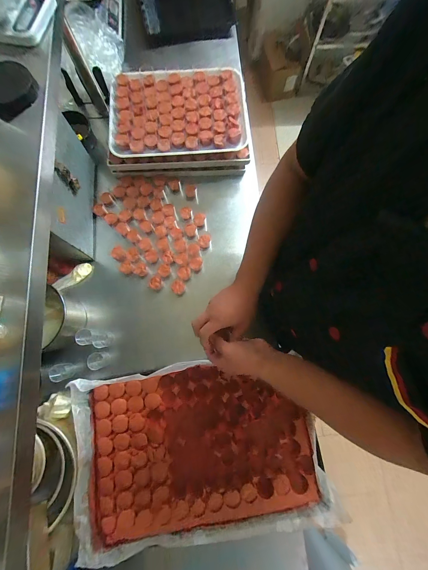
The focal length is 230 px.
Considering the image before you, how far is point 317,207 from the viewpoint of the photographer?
341 millimetres

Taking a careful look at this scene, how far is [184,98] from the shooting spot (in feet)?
2.355

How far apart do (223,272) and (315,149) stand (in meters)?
0.462

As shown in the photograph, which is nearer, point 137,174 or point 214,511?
point 214,511

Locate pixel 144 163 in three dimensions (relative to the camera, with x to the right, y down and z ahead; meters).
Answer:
(-0.218, -0.381, 0.734)

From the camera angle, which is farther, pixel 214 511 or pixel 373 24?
pixel 373 24

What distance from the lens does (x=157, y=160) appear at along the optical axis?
0.719 m

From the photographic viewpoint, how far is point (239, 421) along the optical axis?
630 millimetres

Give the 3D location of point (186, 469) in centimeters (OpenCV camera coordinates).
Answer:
(-7.1, 47.5, 60.4)

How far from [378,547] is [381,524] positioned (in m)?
0.102

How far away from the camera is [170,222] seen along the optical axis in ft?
2.452

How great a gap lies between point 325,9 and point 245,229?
1612mm

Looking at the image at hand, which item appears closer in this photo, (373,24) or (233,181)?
(233,181)

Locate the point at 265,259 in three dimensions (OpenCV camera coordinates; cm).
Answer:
(9.6, -4.8, 43.4)

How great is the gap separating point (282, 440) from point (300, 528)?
0.579 feet

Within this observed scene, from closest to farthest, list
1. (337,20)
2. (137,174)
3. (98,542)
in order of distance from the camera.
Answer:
(98,542) → (137,174) → (337,20)

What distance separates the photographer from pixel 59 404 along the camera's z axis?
0.599 metres

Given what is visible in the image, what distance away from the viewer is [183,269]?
2.331 ft

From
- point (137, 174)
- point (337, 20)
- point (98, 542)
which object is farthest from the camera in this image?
point (337, 20)

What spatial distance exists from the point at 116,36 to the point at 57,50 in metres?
0.281

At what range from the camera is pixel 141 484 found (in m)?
0.590

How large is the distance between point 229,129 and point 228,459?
91.6cm

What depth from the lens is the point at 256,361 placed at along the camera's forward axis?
416mm
